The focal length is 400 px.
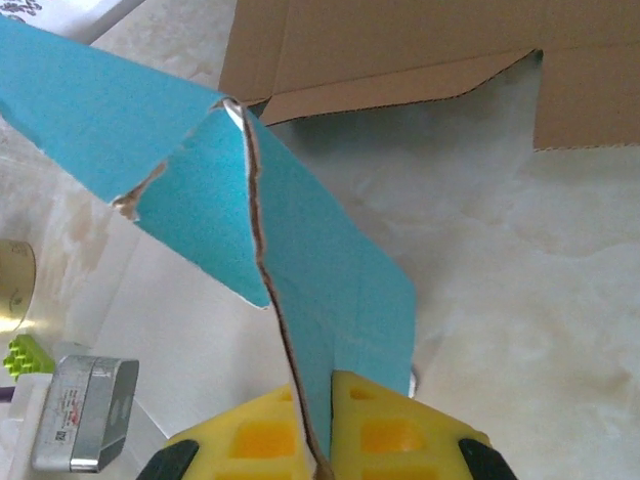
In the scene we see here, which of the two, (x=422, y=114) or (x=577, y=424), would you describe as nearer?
(x=577, y=424)

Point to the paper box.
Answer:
[332, 292]

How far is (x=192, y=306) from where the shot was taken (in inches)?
10.28

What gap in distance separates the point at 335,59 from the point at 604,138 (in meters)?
0.146

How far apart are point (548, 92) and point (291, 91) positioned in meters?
0.142

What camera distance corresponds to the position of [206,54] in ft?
1.001

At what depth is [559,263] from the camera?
6.07 inches

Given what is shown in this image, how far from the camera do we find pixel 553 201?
0.159 metres

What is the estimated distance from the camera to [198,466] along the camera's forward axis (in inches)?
2.23

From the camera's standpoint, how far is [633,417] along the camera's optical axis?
134mm

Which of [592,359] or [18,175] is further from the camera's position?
[18,175]

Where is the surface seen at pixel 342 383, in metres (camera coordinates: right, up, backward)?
(0.005, -0.030, -0.084)

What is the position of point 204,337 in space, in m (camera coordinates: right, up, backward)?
(-0.072, -0.061, -0.250)

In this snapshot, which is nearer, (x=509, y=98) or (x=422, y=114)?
(x=509, y=98)

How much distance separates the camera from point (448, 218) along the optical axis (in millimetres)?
181

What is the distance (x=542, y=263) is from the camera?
0.158m

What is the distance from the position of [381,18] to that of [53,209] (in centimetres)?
35.7

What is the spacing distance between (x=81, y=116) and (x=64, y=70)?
0.010 metres
